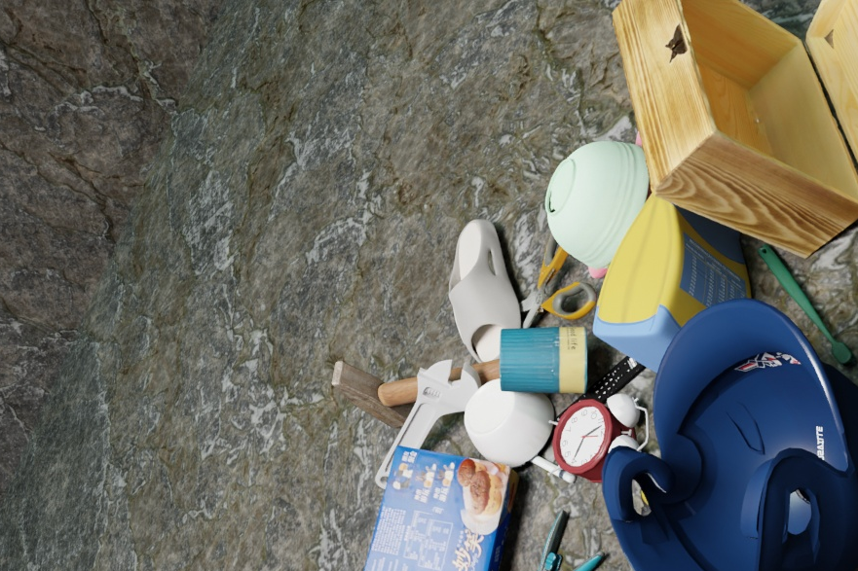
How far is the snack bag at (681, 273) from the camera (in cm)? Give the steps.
Edge pixels: (712, 220), (637, 362)
True size ≈ 17.6 cm
Size in the image = √((712 - 637)² + (362 - 220)²) = 161 px
Focal length ≈ 890 px
Distance from the camera = focal length · true size / size in the image = 890 · 17.6 / 161 = 97.3 cm
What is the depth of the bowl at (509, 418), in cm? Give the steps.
Edge pixels: (465, 410), (549, 438)
True size ≈ 11.5 cm
Size in the image = √((549 - 465)² + (438 - 410)²) = 89 px
Distance from the camera = focal length · true size / size in the image = 890 · 11.5 / 89 = 115.0 cm
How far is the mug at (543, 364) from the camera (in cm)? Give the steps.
Edge pixels: (498, 360), (587, 360)
True size ≈ 11.1 cm
Size in the image = 587 - 498 = 89 px
Distance from the camera = focal length · true size / size in the image = 890 · 11.1 / 89 = 111.0 cm
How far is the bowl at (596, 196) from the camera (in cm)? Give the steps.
Edge pixels: (634, 144), (571, 255)
True size ≈ 14.7 cm
Size in the image = √((634 - 571)² + (255 - 144)²) = 128 px
Distance from the camera = focal length · true size / size in the image = 890 · 14.7 / 128 = 102.2 cm
